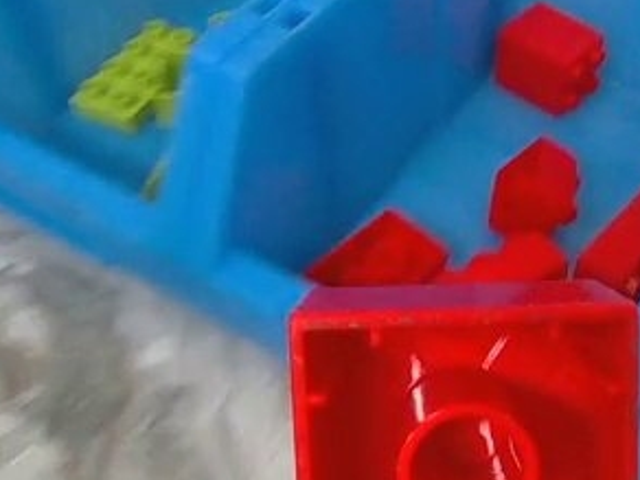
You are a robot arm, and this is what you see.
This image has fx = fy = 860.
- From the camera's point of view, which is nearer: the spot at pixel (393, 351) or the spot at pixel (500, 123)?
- The spot at pixel (393, 351)
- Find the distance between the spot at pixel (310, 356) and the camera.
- 7.8cm
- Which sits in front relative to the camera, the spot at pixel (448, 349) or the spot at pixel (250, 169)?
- The spot at pixel (448, 349)
